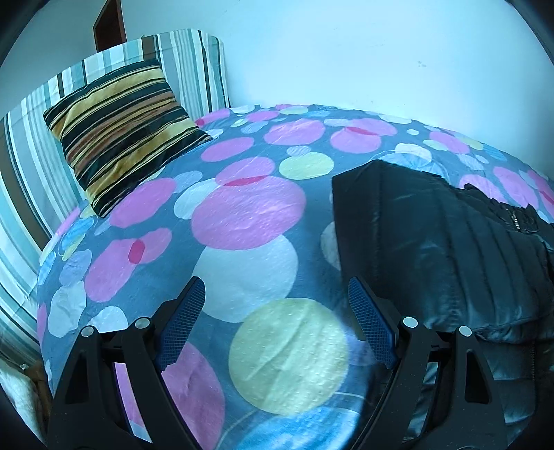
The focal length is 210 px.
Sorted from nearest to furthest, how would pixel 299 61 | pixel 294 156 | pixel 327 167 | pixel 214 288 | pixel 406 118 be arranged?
1. pixel 214 288
2. pixel 327 167
3. pixel 294 156
4. pixel 406 118
5. pixel 299 61

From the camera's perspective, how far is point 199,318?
0.185m

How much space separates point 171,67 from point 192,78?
105 mm

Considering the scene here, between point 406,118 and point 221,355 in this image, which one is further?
point 406,118

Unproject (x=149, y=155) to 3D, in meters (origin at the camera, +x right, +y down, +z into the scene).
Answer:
(-0.340, -0.182, 0.474)

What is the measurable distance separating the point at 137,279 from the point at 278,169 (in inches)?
11.49

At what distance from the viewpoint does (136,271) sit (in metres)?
0.236

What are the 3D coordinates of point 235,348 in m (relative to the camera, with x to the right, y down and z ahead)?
(-0.037, 0.107, 0.160)

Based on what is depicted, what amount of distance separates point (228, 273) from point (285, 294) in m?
0.068

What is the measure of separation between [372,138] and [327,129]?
0.116m

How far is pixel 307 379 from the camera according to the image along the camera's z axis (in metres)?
0.134

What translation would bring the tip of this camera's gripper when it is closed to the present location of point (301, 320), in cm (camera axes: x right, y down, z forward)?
(2.1, 5.0, 4.4)

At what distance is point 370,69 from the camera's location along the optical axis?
0.487 meters

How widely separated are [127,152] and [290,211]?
459 millimetres

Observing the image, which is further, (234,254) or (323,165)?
(323,165)

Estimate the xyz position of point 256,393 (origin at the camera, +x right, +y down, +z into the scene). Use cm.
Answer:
(-1.6, 13.2, 12.8)

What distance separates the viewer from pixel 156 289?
0.700ft

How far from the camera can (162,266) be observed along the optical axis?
24.2 centimetres

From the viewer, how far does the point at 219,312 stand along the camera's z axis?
7.42 inches

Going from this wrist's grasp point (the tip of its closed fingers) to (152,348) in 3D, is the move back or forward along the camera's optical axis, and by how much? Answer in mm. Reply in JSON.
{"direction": "back", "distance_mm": 73}

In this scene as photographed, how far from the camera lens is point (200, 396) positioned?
12.6 cm

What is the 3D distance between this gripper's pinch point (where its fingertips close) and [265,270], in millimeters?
91

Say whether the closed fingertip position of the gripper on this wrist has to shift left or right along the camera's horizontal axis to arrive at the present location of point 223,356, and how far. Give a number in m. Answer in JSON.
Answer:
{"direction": "left", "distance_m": 0.047}

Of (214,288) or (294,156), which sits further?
(294,156)

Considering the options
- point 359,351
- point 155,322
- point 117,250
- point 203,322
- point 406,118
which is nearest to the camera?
point 155,322

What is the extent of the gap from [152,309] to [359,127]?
1.826ft

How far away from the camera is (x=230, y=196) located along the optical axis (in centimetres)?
33.7
